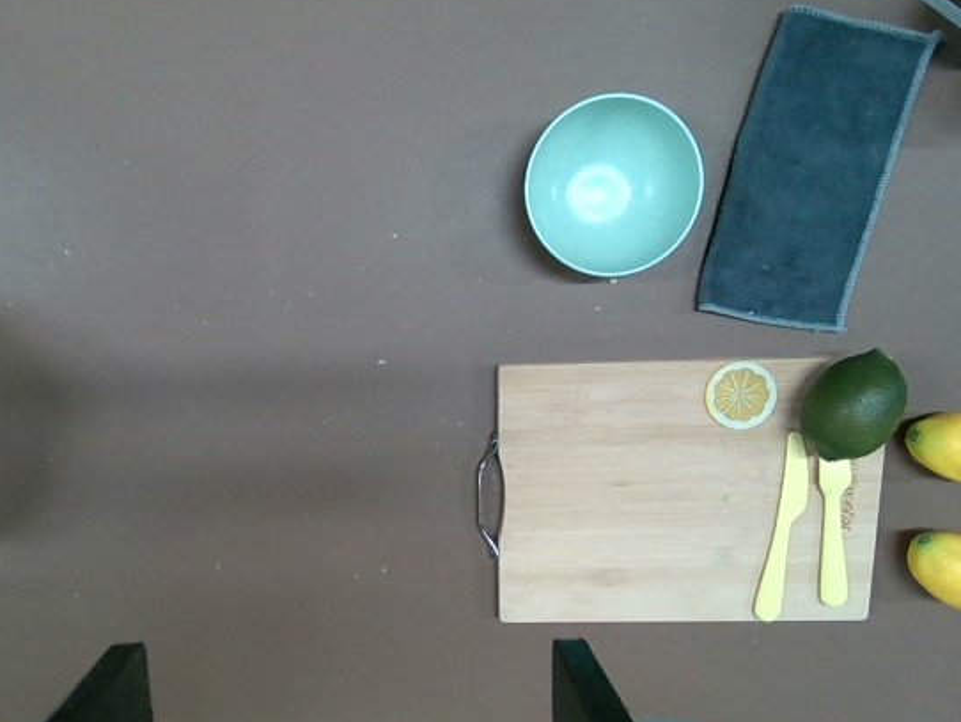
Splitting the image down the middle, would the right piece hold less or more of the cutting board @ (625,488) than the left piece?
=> more
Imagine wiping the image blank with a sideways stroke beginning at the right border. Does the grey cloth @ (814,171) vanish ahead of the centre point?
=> yes
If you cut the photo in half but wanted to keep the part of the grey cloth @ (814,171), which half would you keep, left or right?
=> right
